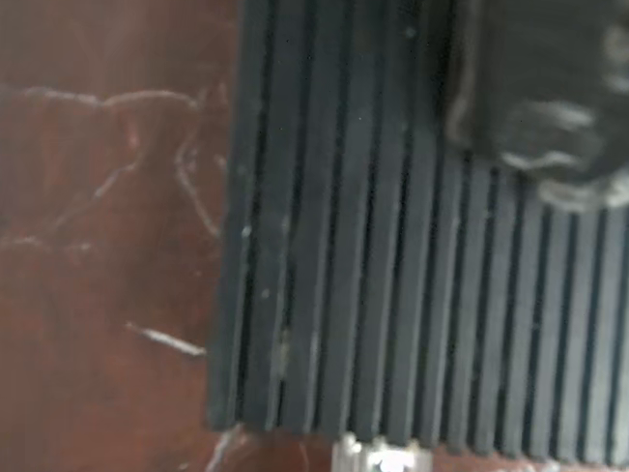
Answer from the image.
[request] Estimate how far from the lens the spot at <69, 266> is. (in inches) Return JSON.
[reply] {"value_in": 4.1}
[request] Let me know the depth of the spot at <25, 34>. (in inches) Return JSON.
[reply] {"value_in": 4.1}
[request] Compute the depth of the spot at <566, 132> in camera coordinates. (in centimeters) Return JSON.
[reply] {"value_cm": 5.9}
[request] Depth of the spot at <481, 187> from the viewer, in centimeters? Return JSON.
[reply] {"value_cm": 6.9}
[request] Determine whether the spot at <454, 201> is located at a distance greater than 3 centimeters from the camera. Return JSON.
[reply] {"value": true}
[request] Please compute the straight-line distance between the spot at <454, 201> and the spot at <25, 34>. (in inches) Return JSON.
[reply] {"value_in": 2.9}
